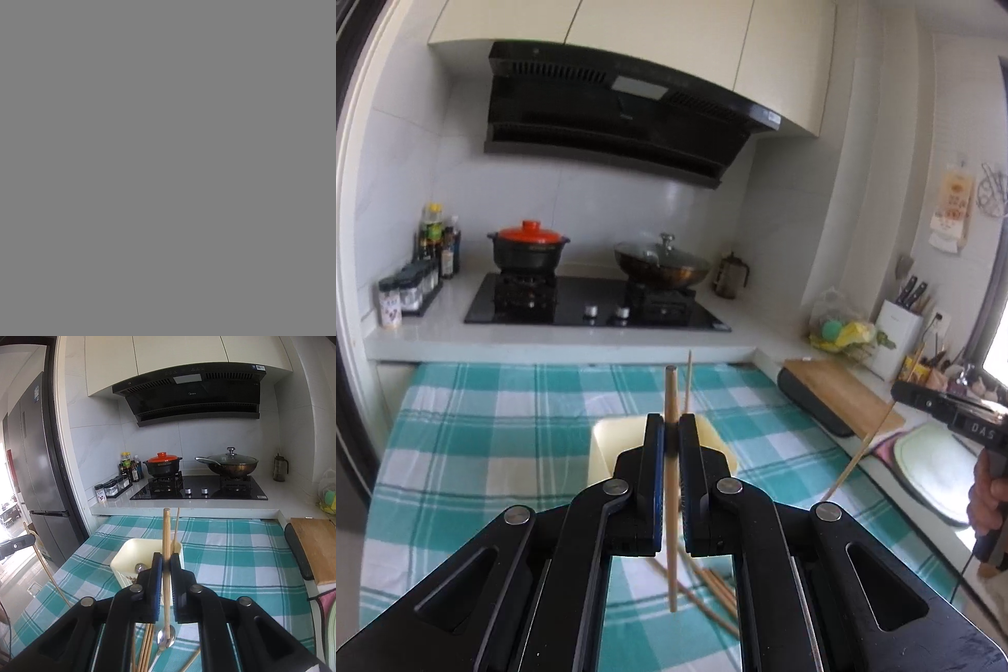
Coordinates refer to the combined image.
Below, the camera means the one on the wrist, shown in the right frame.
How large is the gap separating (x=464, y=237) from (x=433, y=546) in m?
1.036

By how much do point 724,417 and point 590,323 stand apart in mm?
396

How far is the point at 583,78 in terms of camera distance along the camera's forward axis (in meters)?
0.670

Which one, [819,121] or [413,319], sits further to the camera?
[819,121]

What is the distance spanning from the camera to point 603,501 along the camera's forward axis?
0.068 m

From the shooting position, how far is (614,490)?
73 millimetres

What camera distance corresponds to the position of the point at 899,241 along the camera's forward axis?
863 millimetres

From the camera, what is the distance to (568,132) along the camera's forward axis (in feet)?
2.752

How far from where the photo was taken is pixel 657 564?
329mm

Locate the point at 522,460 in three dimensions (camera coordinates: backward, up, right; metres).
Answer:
(-0.428, -0.191, -0.231)

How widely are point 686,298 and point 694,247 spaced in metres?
0.410

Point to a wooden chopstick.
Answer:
(671,398)

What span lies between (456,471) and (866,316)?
1197 mm

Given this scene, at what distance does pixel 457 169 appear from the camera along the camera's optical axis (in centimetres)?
82.0

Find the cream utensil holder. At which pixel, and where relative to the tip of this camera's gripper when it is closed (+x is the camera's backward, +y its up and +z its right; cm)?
[603, 449], offset (-23.7, -10.1, -8.1)

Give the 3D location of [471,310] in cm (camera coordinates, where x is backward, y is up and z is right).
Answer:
(-69.0, 6.6, -50.5)

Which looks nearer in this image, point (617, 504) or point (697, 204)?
point (617, 504)

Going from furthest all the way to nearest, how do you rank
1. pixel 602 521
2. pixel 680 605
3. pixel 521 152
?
1. pixel 521 152
2. pixel 680 605
3. pixel 602 521

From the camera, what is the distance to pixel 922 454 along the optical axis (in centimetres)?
51.4
